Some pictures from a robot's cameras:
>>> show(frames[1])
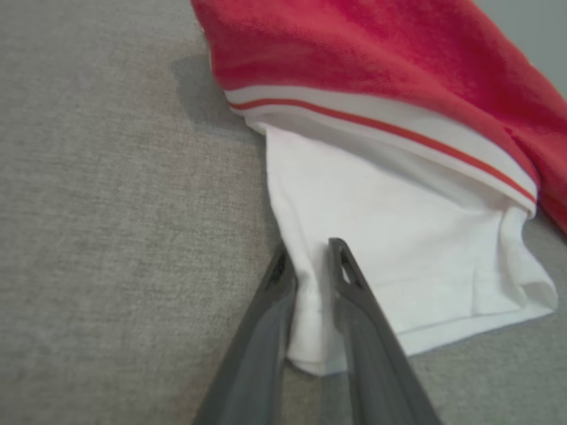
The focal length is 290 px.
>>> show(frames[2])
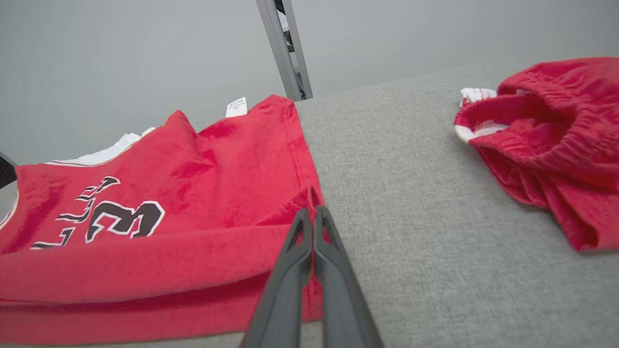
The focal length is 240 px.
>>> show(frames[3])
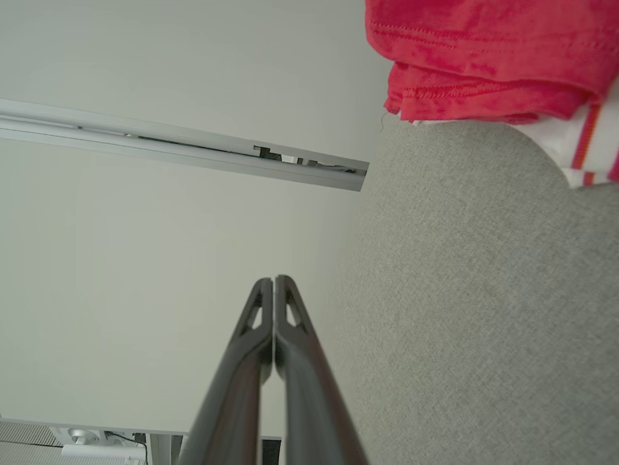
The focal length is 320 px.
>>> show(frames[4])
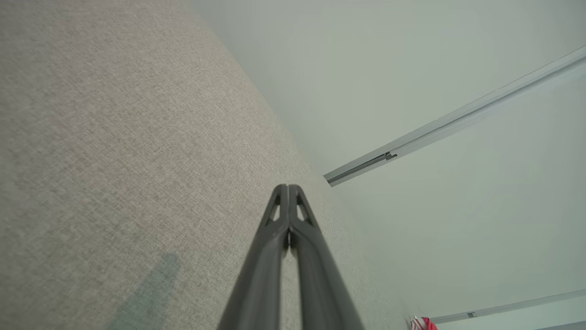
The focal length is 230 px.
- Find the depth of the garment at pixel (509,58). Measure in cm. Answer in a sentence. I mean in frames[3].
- It's roughly 13.9 centimetres from the lens.
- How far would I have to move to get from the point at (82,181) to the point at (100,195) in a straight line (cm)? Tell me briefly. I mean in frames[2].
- About 5.5 centimetres, straight-line.
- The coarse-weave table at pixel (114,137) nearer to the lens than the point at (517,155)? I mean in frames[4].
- Yes.
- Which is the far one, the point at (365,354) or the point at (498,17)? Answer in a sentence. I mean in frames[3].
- The more distant is the point at (365,354).
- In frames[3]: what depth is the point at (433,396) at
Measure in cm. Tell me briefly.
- Depth: 21.1 centimetres.
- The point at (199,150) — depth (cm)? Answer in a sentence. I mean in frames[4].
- The camera is 20.0 centimetres from the point at (199,150).
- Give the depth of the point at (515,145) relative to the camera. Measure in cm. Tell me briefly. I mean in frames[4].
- Around 54.3 centimetres.
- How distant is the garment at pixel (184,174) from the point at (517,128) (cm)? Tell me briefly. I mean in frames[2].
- About 24.9 centimetres, straight-line.
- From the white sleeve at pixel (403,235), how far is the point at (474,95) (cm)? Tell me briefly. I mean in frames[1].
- Best guess: 7.5 centimetres.
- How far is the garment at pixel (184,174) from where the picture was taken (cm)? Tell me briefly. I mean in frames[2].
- Maybe 20.7 centimetres.
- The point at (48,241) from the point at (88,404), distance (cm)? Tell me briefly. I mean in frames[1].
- Best guess: 4.3 centimetres.
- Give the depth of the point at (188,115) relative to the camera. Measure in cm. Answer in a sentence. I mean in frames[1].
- It's about 12.1 centimetres away.
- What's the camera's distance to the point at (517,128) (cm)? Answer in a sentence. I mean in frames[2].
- It's roughly 14.4 centimetres from the lens.
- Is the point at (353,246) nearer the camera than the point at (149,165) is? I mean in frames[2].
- Yes.
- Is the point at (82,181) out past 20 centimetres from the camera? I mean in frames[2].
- Yes.
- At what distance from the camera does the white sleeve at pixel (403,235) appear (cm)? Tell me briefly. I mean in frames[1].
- 10.9 centimetres or so.
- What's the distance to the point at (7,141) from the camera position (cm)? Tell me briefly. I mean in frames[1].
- Roughly 9.7 centimetres.
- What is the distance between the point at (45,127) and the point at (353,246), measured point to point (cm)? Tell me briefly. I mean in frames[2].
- approx 91.3 centimetres
